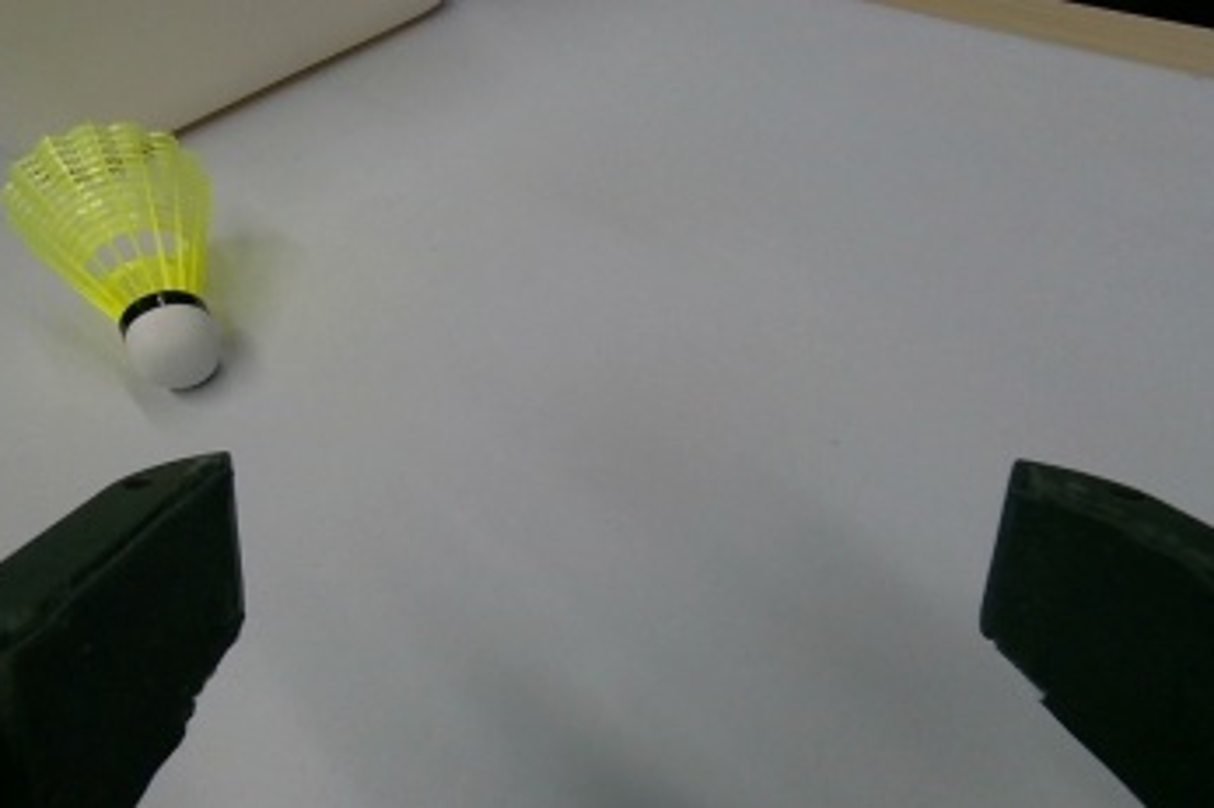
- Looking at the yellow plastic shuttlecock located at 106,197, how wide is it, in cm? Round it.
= 7
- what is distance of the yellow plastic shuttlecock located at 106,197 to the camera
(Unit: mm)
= 232
